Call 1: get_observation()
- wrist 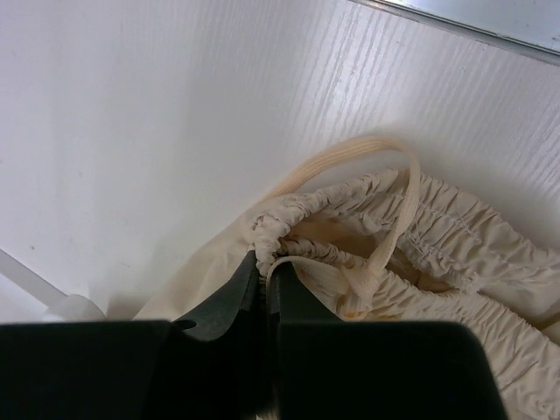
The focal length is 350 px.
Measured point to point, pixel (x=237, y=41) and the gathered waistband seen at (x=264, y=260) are 4.8 inches apart.
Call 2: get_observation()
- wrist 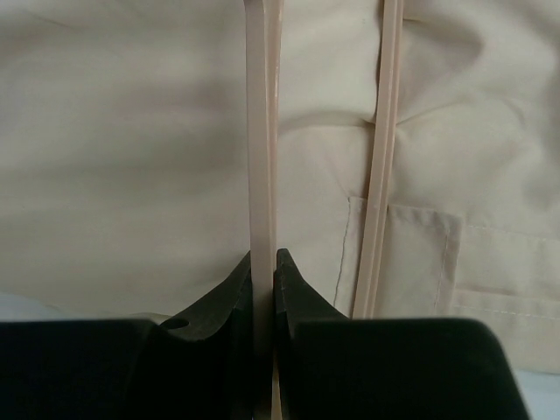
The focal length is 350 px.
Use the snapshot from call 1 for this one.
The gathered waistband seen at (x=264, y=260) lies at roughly 5.0 inches from the camera.
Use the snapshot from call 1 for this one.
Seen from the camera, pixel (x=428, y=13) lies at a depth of 5.9 inches.
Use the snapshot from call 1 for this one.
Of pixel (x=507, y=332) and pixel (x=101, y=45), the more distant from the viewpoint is pixel (x=101, y=45).
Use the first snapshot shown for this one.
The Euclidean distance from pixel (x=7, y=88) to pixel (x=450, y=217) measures 12.5 inches.
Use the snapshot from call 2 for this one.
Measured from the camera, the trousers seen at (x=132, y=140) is 7.4 inches away.
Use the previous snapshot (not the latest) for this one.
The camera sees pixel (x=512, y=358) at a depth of 6.6 inches.
